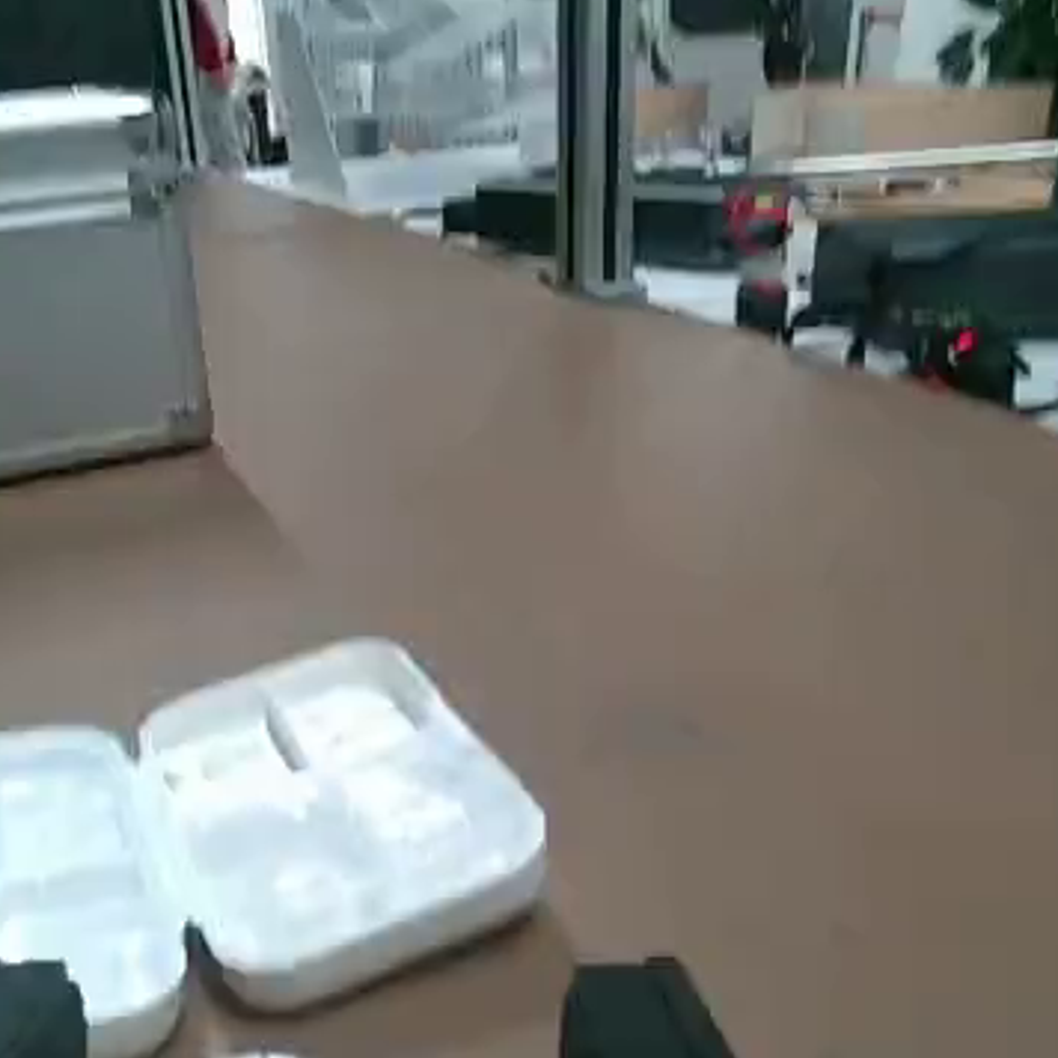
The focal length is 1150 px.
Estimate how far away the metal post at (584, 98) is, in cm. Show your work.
Physical size ≈ 5.1 cm
Opposite edges: (557, 98), (634, 98)
Size in the image = 634 - 557 = 77 px
Depth = focal length · physical size / size in the image = 1150 · 5.1 / 77 = 76.2 cm
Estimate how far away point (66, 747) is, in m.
0.297
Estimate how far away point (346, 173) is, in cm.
157.0
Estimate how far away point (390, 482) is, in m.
0.501
